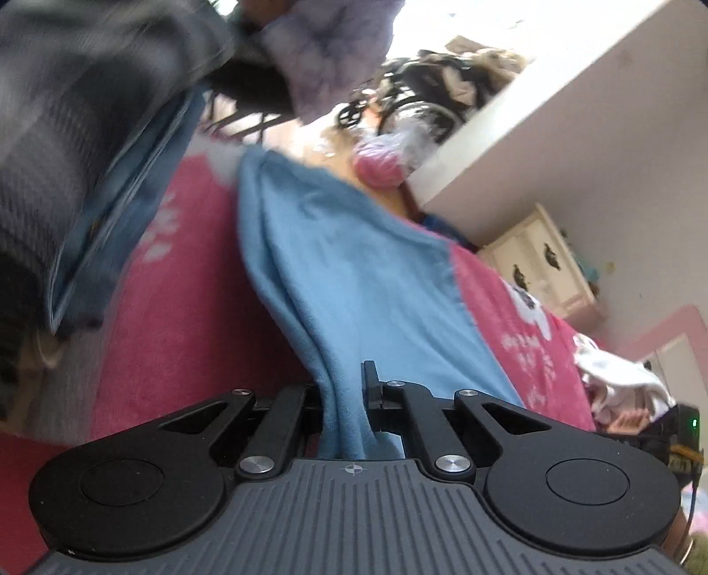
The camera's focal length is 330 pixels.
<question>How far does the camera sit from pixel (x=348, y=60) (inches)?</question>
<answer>24.0 inches.</answer>
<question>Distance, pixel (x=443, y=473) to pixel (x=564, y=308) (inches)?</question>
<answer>56.5 inches.</answer>
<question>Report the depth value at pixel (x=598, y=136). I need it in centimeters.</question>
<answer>117.1 centimeters.</answer>
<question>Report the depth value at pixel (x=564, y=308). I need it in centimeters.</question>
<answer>119.8 centimeters.</answer>
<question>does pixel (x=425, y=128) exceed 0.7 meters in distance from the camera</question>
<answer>Yes.</answer>
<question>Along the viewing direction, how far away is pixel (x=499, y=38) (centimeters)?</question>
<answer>159.4 centimeters.</answer>
